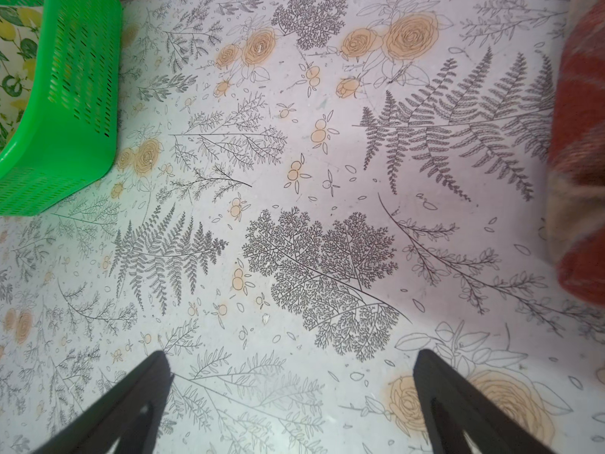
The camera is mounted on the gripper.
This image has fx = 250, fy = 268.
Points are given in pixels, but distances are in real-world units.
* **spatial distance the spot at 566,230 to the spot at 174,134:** 0.33 metres.
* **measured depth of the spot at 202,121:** 0.27 metres.
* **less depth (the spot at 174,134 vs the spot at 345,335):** The spot at 345,335.
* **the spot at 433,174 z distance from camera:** 0.17 metres.
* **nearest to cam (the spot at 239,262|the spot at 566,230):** The spot at 566,230.
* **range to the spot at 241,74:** 0.26 metres.
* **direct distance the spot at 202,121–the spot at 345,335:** 0.24 metres.
